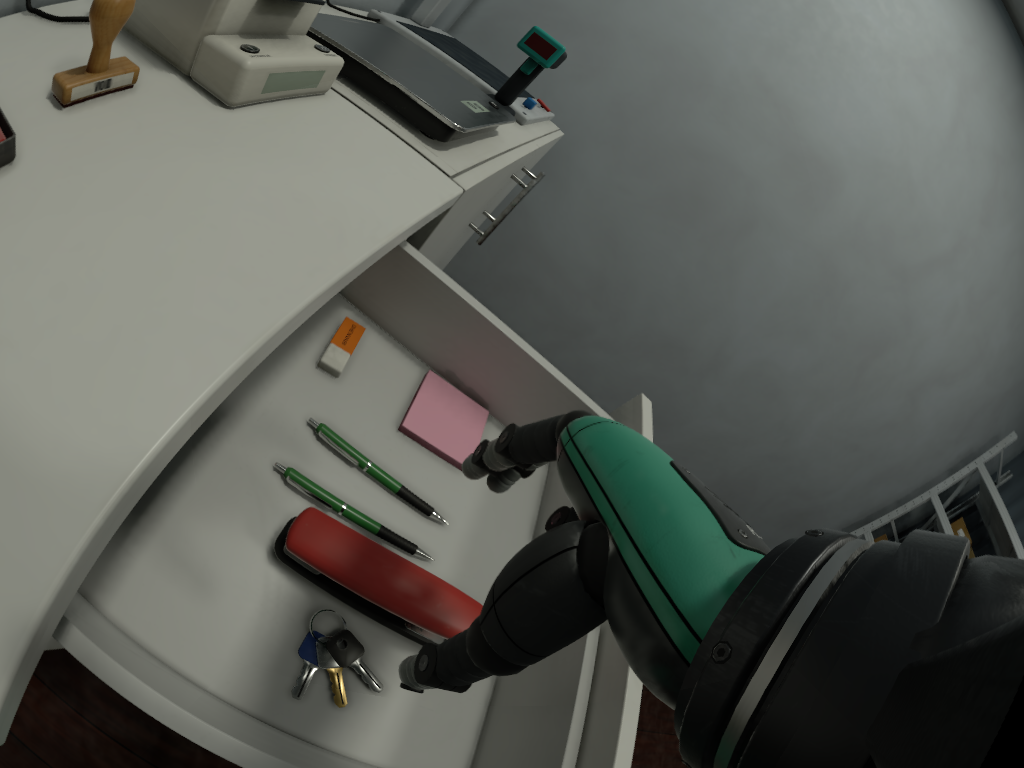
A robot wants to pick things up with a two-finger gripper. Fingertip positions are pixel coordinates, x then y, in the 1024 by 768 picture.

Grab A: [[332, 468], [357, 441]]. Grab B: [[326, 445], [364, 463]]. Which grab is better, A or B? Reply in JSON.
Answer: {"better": "A", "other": "too_narrow"}

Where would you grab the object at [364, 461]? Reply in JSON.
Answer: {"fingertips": [[368, 491], [385, 463]]}

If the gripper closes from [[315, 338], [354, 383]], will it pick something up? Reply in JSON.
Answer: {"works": true}

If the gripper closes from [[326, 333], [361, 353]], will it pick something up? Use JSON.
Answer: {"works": true}

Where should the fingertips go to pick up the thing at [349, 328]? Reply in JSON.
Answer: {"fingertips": [[320, 336], [361, 361]]}

